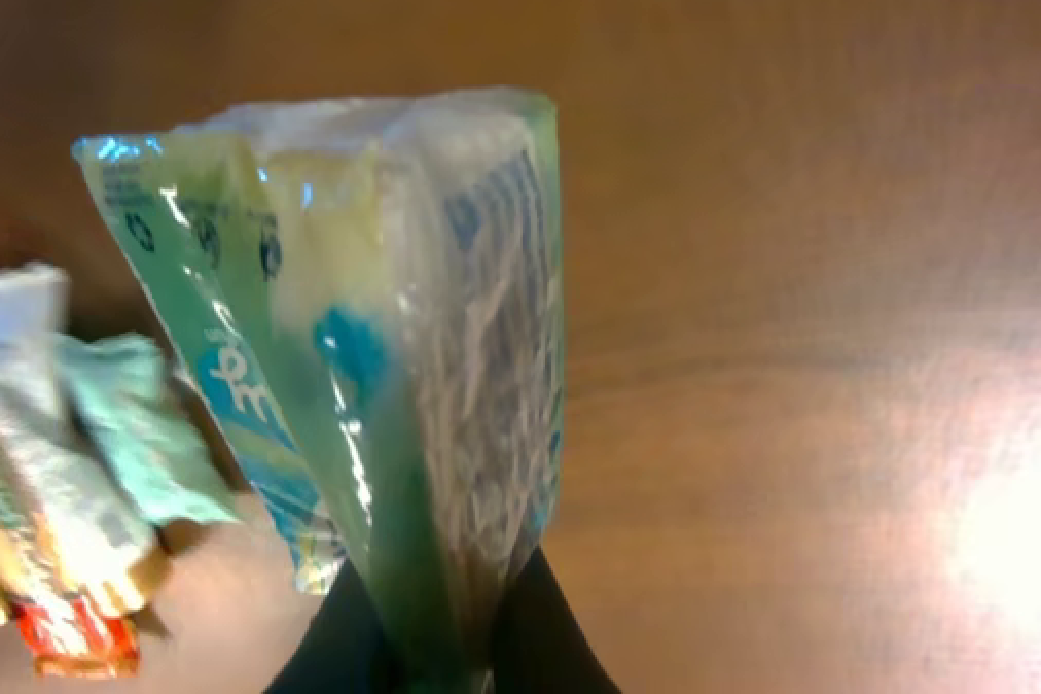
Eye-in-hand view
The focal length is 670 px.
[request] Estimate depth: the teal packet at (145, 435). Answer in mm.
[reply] The camera is 346 millimeters from the teal packet at (145, 435).
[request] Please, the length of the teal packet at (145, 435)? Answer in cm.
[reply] 10.5 centimeters or so.
